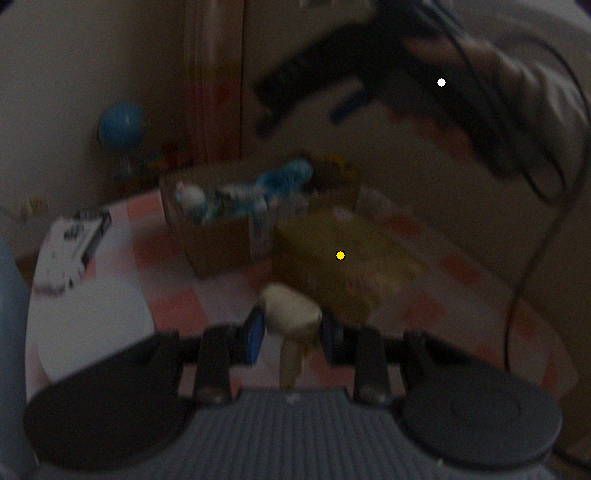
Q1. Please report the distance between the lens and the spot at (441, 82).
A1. approx. 0.122 m

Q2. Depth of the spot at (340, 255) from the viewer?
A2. approx. 0.237 m

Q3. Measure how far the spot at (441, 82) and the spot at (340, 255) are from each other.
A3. approx. 0.161 m

